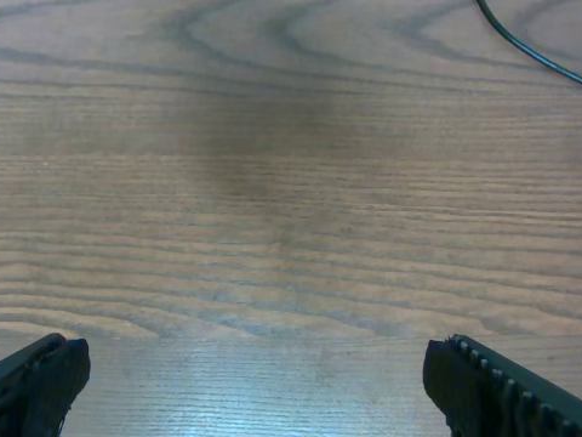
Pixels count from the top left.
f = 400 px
The straight-line distance between the surface at (129, 293) and the surface at (76, 412) is 93 millimeters.
The camera sees the surface at (21, 112) at a depth of 312 millimeters.
The estimated depth of the surface at (574, 253) from the camera is 318 millimeters.
The estimated depth of the surface at (129, 293) from the camera is 293 millimeters.
The camera is separated from the surface at (400, 404) by 291 millimeters.
